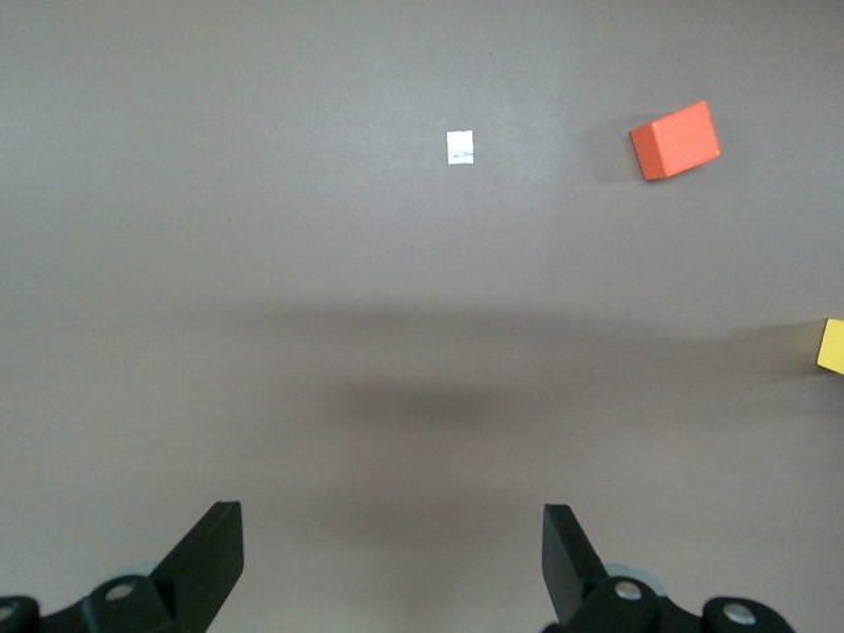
fingers to the white tag seen at [462, 147] forward along the tool axis: 13 inches
axial distance tip to the orange cube seen at [674, 139]: 11 inches
the orange cube seen at [674, 139] offset from gripper (L/R): right by 9 inches
Vertical TCP aim correction toward the white tag seen at [462, 147] (wrist cam): up
